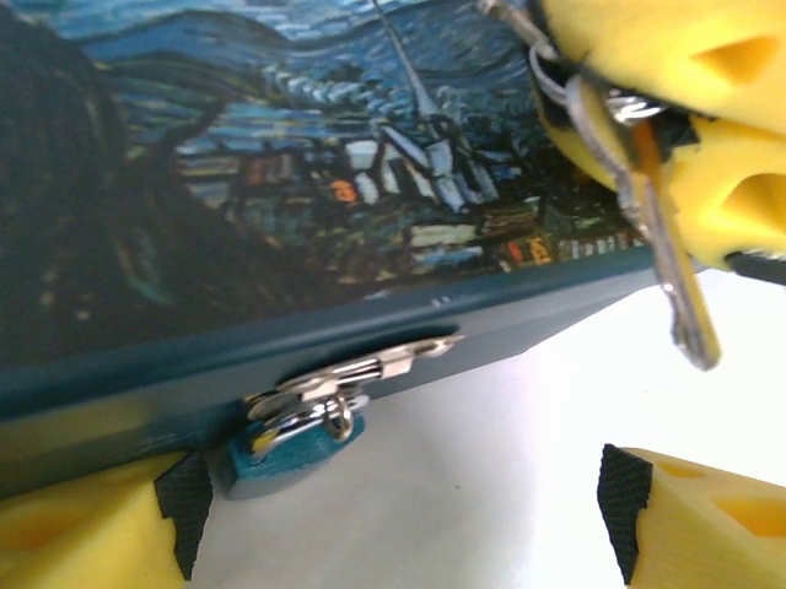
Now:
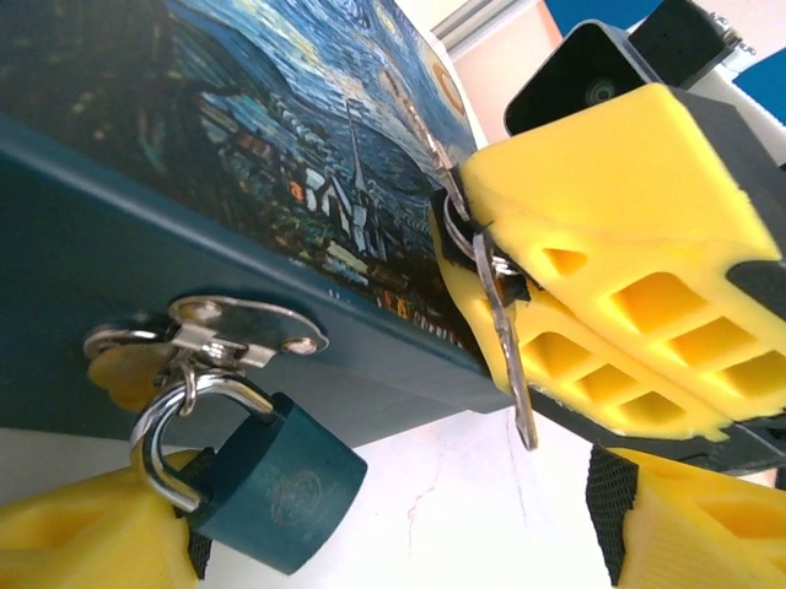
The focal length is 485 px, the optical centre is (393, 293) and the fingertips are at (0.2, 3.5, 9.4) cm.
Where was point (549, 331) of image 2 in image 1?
[752, 175]
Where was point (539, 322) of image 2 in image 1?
[730, 166]
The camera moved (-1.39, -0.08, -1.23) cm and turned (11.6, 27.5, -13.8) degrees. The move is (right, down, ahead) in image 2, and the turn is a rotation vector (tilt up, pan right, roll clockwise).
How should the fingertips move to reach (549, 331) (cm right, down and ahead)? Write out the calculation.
Match in image 1: (752, 175)
Lens distortion: small
Corrected for the turn = (752, 175) rotated by (-11.6, -27.5, 13.8) degrees = (472, 335)
Disparity in x = 472 − 549 = -77 px
Pixels from centre = 472 − 393 = 79 px
Depth = (focal length × move right − pixels from centre × move ahead) / disparity = (485 × (-1.39) − 79 × (-1.23)) / (-77) = (-674.15 − (-97.17)) / (-77) = -576.98 / (-77) = 7.5 cm
Right of the camera = (x − centre x) × depth / focal length = (549 − 393) × 7.5 / 485 = 2.4 cm
Down from the camera = (y − centre y) × depth / focal length = (331 − 293) × 7.5 / 485 = 0.6 cm
Offset = (right, down, depth) − fingertips = (2.4, 0.6, 7.5) − (0.2, 3.5, 9.4) = (2.2, -2.9, -1.9) cm
If I closed now, would that point be between the fingertips? no
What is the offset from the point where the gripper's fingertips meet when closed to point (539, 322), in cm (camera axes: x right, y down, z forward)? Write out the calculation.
Match in image 1: (730, 166)
Lens distortion: small
Corrected for the turn = (730, 166) rotated by (-11.6, -27.5, 13.8) degrees = (459, 323)
Disparity in x = 459 − 539 = -80 px
Pixels from centre = 459 − 393 = 66 px
Depth = (focal length × move right − pixels from centre × move ahead) / disparity = (485 × (-1.39) − 66 × (-1.23)) / (-80) = (-674.15 − (-81.18)) / (-80) = -592.97 / (-80) = 7.4 cm
Right of the camera = (x − centre x) × depth / focal length = (539 − 393) × 7.4 / 485 = 2.2 cm
Down from the camera = (y − centre y) × depth / focal length = (322 − 293) × 7.4 / 485 = 0.4 cm
Offset = (right, down, depth) − fingertips = (2.2, 0.4, 7.4) − (0.2, 3.5, 9.4) = (2.0, -3.1, -2.0) cm
If I closed now, would that point be between the fingertips? no
